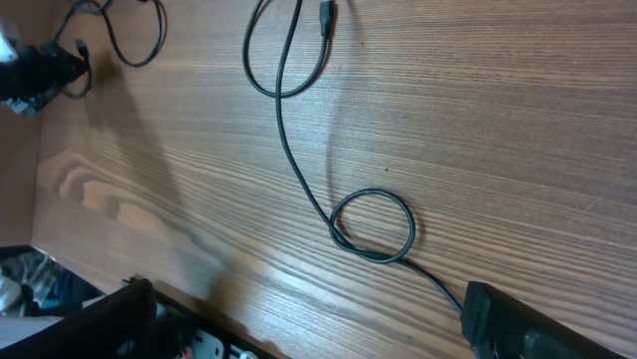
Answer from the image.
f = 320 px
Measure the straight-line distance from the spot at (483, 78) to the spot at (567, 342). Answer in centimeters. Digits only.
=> 28.6
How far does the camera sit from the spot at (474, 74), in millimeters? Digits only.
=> 299
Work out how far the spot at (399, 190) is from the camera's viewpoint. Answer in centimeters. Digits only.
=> 33.2
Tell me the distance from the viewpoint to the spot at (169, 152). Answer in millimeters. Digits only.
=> 505
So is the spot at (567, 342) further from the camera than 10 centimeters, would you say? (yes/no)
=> no
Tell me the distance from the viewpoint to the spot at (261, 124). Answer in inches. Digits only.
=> 16.5
